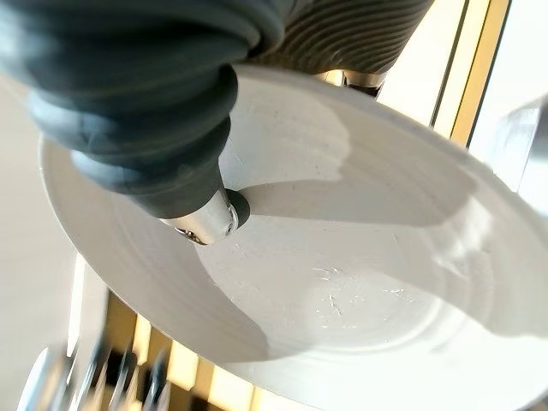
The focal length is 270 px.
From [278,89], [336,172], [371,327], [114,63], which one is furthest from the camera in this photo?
[371,327]

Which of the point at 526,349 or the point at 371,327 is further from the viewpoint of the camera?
the point at 371,327

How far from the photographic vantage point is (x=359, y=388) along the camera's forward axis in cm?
17.0

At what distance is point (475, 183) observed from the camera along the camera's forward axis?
0.06 m

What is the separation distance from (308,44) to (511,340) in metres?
0.12

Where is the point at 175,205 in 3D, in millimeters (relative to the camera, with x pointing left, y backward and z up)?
(21, -68, 3)

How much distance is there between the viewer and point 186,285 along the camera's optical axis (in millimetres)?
180

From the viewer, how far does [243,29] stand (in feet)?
0.15

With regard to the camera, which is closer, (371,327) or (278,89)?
(278,89)

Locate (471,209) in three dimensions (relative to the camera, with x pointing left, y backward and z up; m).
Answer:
(-0.053, -0.069, 0.002)

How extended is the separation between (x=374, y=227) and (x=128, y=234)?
0.13m

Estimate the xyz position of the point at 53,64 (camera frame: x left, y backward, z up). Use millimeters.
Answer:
(30, -39, 22)

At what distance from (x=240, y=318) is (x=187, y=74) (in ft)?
0.58

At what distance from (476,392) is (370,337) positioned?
0.164 feet

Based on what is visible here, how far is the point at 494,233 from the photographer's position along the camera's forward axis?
71 millimetres

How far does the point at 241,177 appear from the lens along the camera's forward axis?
0.364 feet

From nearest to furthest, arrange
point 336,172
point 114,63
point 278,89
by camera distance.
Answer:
point 114,63 < point 278,89 < point 336,172

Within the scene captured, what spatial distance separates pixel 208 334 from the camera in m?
0.21

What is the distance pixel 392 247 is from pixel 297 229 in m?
0.04

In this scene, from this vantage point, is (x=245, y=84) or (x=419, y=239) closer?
(x=245, y=84)

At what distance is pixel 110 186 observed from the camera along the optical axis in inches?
2.24

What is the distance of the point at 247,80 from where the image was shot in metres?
0.06
